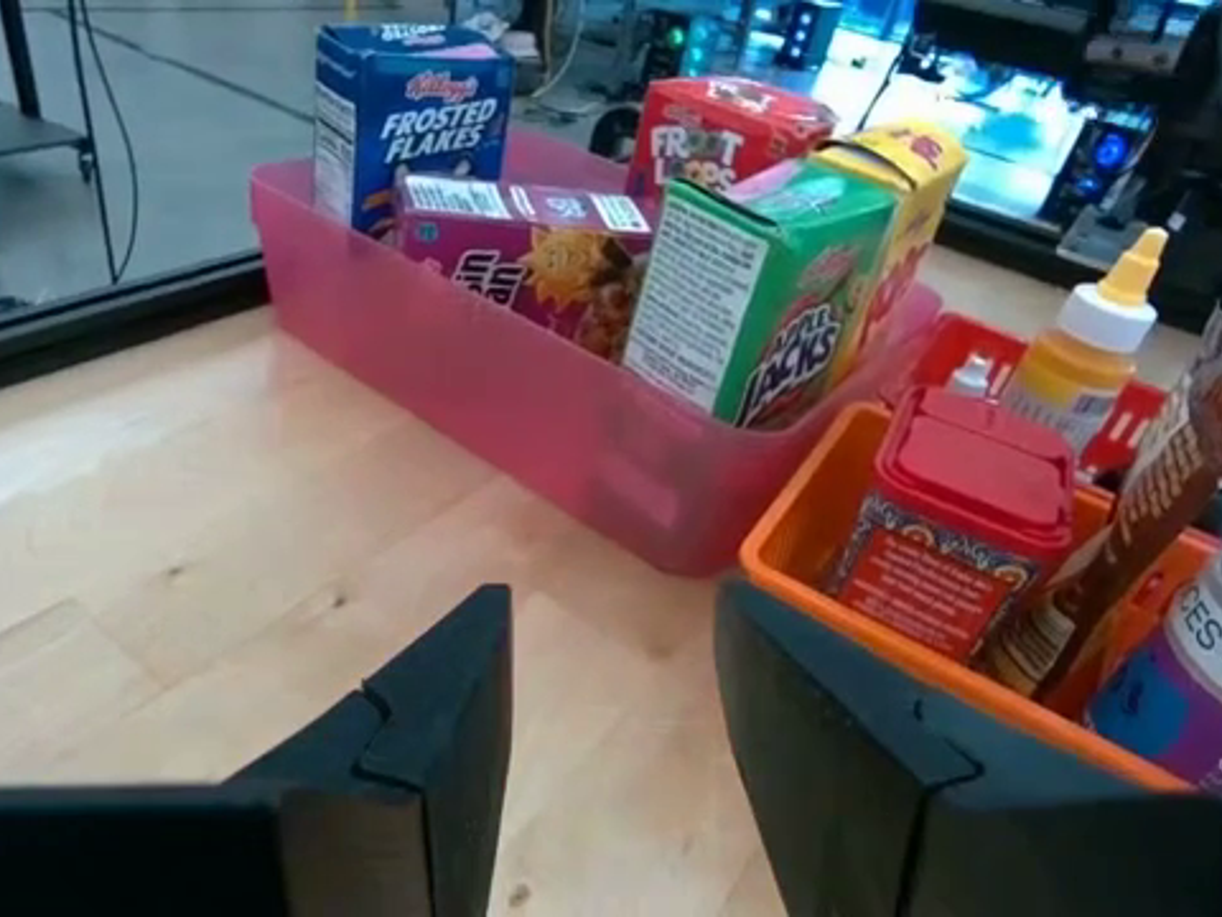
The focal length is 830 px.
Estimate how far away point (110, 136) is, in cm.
290.1
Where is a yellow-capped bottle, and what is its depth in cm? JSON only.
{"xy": [1078, 365], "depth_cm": 28.8}
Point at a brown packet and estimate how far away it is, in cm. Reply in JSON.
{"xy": [1192, 436], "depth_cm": 17.5}
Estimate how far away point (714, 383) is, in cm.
24.0
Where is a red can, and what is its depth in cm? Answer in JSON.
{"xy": [961, 536], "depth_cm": 19.4}
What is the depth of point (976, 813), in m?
0.054
